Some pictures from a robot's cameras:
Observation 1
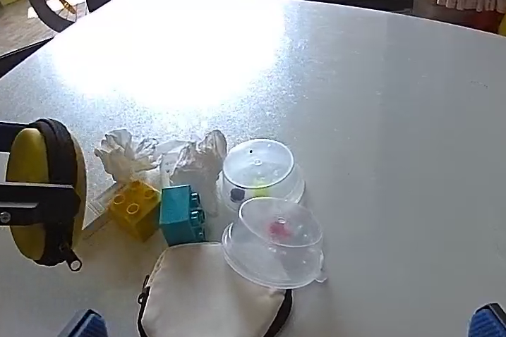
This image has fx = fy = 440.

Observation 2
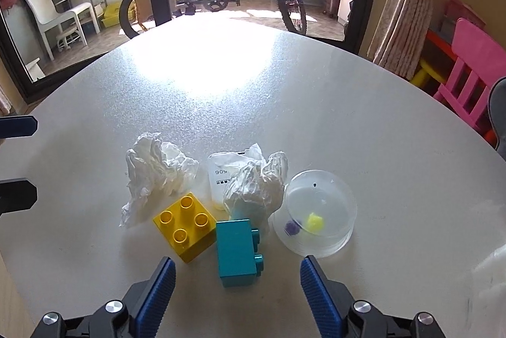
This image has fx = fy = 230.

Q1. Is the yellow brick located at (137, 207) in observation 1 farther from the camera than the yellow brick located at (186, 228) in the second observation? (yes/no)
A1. Yes.

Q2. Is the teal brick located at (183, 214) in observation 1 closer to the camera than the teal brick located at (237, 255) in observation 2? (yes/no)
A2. No.

